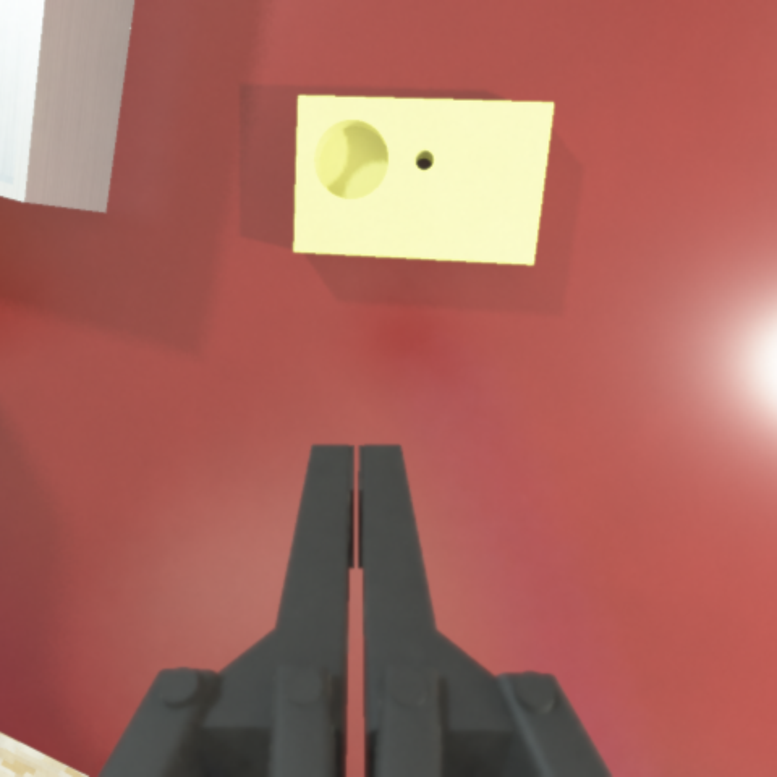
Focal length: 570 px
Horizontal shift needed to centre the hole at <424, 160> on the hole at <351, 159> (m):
0.029 m
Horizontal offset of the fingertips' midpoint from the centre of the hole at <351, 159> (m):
0.086 m
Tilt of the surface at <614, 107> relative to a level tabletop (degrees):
0 deg
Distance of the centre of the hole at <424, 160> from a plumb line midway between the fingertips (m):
0.086 m
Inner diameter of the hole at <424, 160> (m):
0.008 m
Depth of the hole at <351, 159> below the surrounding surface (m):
0.013 m
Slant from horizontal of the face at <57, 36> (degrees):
90 deg
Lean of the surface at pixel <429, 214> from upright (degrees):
90 deg
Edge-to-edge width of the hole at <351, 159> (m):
0.030 m
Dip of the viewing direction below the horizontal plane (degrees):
76 deg
